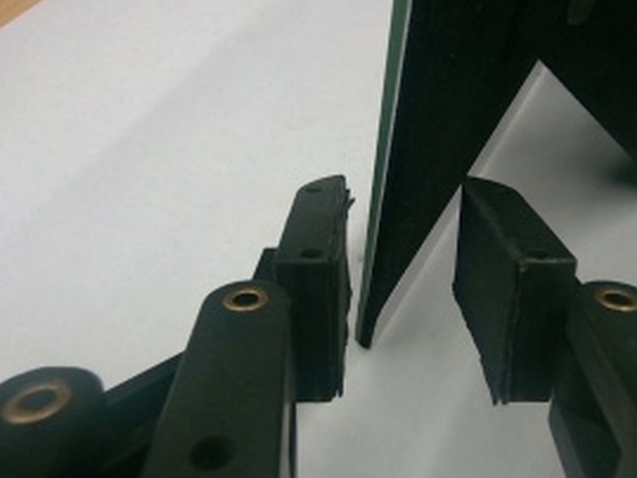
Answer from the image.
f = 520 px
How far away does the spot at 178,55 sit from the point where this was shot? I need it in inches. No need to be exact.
Around 11 inches
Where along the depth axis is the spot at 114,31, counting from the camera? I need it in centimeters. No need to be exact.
Around 31 centimeters
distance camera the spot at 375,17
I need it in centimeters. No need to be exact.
Around 27 centimeters
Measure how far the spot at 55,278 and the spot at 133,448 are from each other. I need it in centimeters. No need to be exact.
Around 16 centimeters
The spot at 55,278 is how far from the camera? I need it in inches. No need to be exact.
Around 8 inches
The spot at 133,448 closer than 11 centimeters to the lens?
Yep
